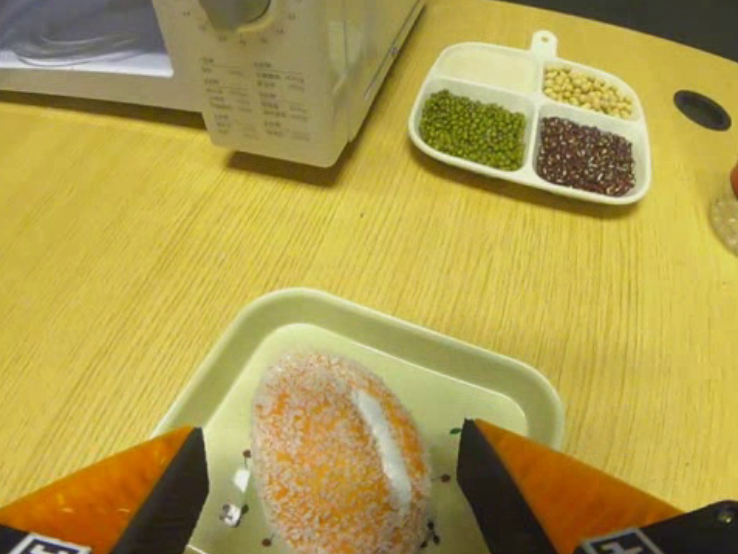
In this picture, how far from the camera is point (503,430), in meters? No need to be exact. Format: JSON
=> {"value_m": 0.15}
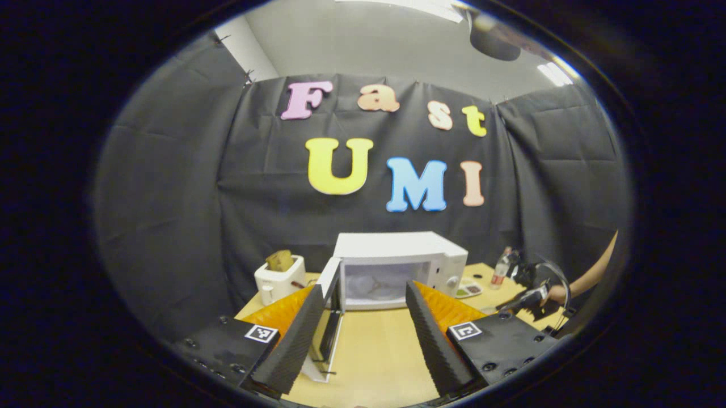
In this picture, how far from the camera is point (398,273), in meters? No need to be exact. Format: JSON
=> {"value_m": 0.71}
